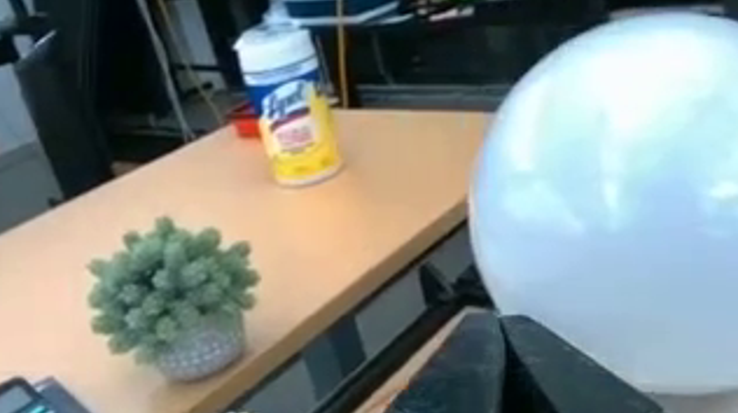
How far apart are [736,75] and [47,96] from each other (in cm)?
187.6

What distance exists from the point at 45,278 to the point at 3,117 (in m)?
2.90

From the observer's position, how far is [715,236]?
11.1 centimetres

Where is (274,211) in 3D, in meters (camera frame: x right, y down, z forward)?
(-0.131, 0.007, 1.074)

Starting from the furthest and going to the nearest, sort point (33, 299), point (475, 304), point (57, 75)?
1. point (57, 75)
2. point (33, 299)
3. point (475, 304)

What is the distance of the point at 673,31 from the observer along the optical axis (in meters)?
0.12

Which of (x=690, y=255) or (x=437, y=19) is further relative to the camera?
(x=437, y=19)

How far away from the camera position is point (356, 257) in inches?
34.66

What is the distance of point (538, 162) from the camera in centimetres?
12.0

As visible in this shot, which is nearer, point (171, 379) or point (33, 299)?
point (171, 379)

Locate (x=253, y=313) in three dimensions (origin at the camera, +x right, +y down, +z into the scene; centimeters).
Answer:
(-12.3, 11.5, 81.8)

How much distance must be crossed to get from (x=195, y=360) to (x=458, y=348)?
0.64 metres

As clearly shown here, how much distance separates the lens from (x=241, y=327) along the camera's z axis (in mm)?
728

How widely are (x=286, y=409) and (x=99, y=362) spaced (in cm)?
20.2

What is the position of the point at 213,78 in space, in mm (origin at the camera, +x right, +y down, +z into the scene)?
(-916, -762, 4568)

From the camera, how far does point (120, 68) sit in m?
4.26

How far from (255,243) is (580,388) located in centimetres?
91.7

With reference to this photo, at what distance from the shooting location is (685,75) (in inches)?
4.63

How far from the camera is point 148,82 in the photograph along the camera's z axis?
14.243 ft

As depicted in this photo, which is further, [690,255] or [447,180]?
[447,180]

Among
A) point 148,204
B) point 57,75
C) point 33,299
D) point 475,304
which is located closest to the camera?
point 475,304

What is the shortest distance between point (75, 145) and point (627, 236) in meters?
1.88

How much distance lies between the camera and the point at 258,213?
1.08 metres
